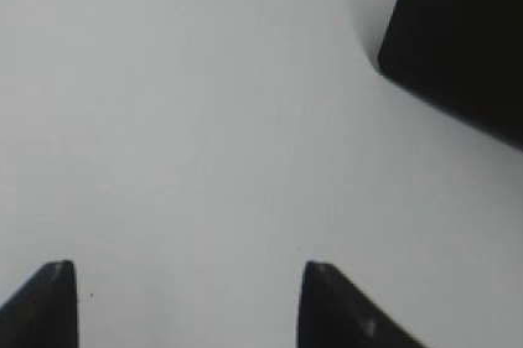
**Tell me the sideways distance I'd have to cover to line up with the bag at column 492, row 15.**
21.3 cm right

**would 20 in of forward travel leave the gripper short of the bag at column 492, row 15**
no

